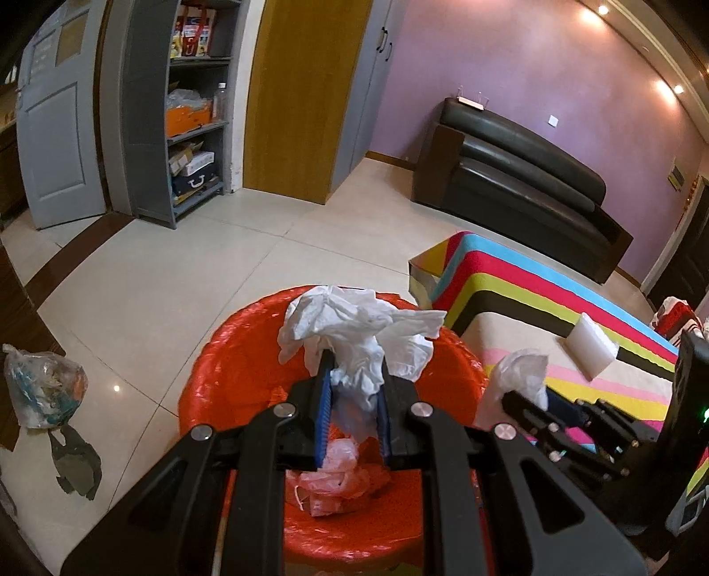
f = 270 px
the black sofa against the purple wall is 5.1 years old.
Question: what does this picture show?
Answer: a black robot gripper holds a crumpled white tissue over a bin lined with a red-orange plastic bag, in a room with a striped cloth and a black sofa.

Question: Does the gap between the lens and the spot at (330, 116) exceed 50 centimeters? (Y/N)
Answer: Y

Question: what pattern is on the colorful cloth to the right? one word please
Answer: striped

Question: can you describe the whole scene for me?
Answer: it's an indoor room with pale shiny floor tiles, a purple wall and a dark sofa against it. in front, a black gripper holds something white and crumpled above a round container lined with bright red-orange plastic, next to a multicolored cloth with more white items on it. a grey shelf with assorted things and an open door are over on the left.

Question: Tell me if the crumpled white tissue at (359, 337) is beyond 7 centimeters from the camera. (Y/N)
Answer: Y

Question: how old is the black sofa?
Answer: 5.1 years old

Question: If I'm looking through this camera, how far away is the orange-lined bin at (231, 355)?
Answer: The z-distance from the camera to the orange-lined bin at (231, 355) is 23.4 centimeters.

